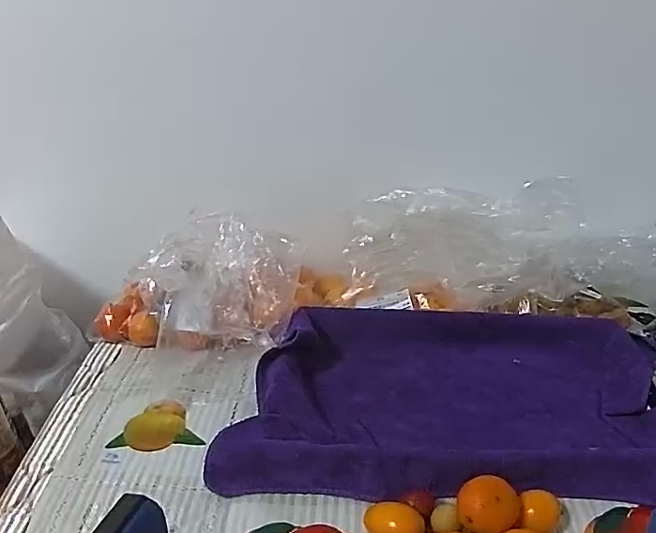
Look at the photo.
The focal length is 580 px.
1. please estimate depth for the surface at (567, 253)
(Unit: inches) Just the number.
22.2
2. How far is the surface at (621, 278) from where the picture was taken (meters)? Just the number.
0.533
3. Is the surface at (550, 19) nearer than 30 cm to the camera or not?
No
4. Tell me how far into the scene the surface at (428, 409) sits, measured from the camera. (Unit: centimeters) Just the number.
47.3
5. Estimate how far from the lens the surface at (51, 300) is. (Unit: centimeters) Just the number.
75.2
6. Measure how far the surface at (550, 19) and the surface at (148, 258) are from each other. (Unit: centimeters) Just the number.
50.5
